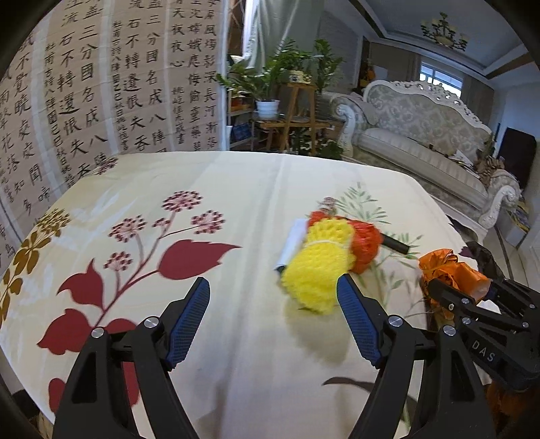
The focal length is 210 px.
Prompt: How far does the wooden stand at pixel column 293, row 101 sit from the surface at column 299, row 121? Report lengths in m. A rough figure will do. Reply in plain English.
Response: The vector from the surface at column 299, row 121 to the wooden stand at pixel column 293, row 101 has a length of 0.16 meters.

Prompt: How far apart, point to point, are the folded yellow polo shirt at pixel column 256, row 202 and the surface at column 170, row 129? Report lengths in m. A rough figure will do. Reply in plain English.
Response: This image doesn't seem to have a folded yellow polo shirt in it.

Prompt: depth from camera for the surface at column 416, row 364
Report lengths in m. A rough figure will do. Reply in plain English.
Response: Looking through the camera, the surface at column 416, row 364 is about 0.12 meters away.

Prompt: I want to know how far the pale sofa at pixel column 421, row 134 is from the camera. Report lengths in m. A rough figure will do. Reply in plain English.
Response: The picture puts the pale sofa at pixel column 421, row 134 at a depth of 1.55 meters.

